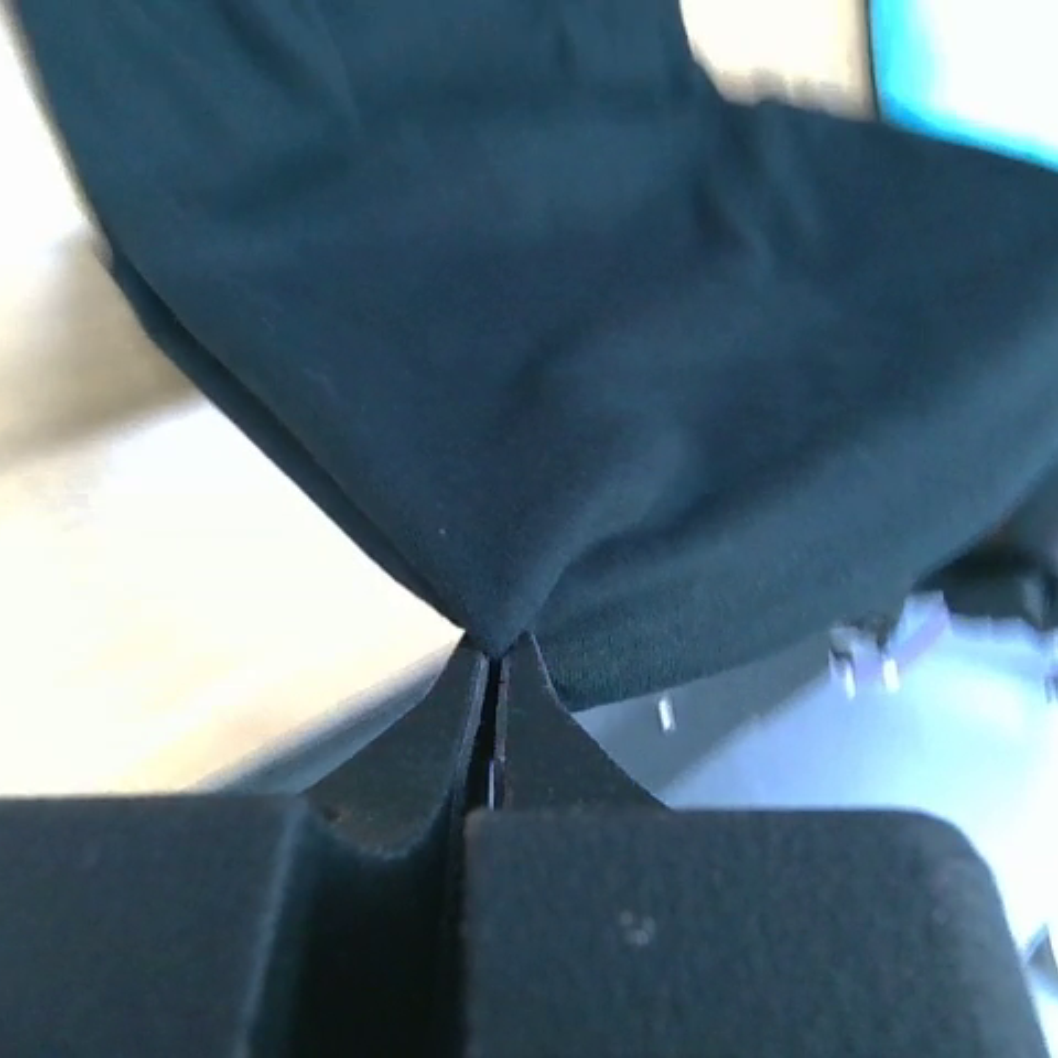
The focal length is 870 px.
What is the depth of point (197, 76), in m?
0.255
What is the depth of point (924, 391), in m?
0.217
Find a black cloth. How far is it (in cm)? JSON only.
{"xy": [536, 188], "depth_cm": 30.2}
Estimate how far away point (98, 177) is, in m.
0.245
